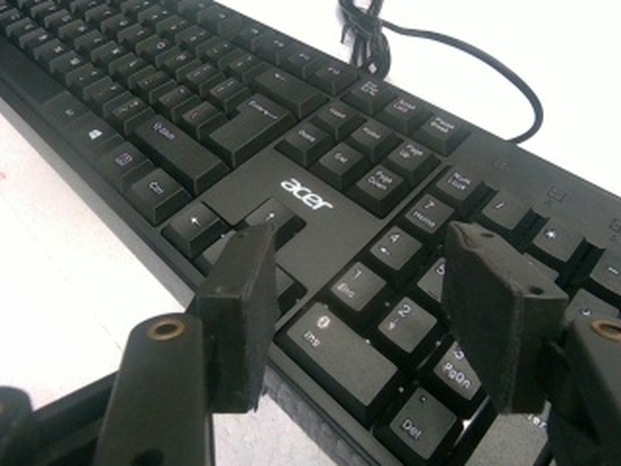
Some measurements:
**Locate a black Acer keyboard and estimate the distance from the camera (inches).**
(301,125), 7.1 inches

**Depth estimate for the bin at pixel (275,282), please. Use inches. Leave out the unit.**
Bin not visible.

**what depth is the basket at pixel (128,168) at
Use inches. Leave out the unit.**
Not found.

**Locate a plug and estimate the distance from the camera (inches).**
Not in frame.

